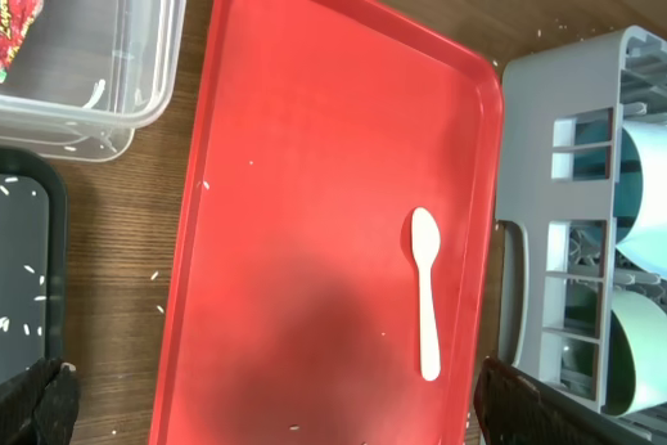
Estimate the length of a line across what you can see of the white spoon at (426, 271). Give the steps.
Actual span ~ 15.6 cm
Endpoints: (426, 210), (426, 380)
Apparent span = 380 - 210 = 170 px
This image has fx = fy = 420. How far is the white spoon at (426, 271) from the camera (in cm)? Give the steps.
Depth = focal length * actual span / apparent span = 420 * 15.6 / 170 = 38.5 cm
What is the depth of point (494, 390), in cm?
8.7
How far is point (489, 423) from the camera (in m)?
0.089
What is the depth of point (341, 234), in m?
0.338
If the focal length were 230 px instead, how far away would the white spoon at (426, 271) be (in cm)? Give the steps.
Depth = focal length * actual span / apparent span = 230 * 15.6 / 170 = 21.1 cm
